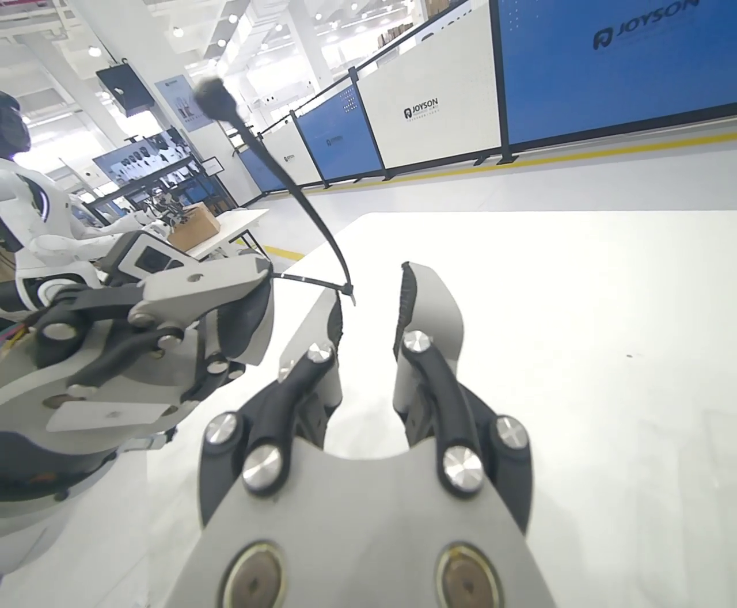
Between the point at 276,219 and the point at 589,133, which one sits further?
the point at 276,219

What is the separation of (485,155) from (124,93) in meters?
4.80

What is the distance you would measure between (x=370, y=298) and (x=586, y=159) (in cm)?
201.1

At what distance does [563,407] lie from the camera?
7.63 inches

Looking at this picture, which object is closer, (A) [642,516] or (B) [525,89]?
(A) [642,516]

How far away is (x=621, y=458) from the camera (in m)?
0.16

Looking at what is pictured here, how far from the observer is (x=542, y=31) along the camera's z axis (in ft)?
5.09

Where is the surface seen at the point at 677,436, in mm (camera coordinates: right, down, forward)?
(189, 90, 160)

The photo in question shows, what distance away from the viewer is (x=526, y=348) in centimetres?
23.8

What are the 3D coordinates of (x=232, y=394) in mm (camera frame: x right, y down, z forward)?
(-182, 134, 333)

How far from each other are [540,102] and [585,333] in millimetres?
2257

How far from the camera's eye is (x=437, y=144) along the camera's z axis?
2353mm

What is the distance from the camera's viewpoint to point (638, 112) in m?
1.56

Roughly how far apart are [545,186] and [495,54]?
100.2 centimetres

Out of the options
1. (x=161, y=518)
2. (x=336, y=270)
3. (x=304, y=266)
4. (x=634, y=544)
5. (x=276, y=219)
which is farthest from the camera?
(x=276, y=219)

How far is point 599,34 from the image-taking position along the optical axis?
1432 mm

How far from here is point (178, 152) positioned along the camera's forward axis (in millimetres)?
3458

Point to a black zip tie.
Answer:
(314, 219)
